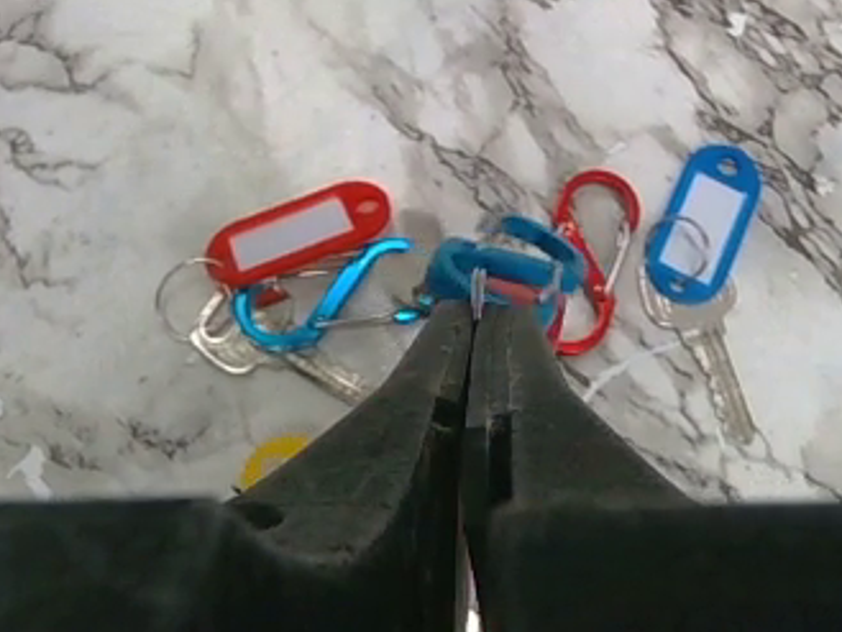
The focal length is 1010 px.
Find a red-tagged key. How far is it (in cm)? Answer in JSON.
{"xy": [285, 236], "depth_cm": 25.9}
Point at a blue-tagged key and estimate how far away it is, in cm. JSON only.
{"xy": [707, 218], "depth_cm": 27.3}
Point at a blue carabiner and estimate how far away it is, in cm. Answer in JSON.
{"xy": [280, 344], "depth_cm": 24.6}
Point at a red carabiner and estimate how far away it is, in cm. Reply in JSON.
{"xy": [600, 280], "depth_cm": 26.4}
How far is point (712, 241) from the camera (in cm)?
27.1
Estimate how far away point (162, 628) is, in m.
0.031
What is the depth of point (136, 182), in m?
0.265
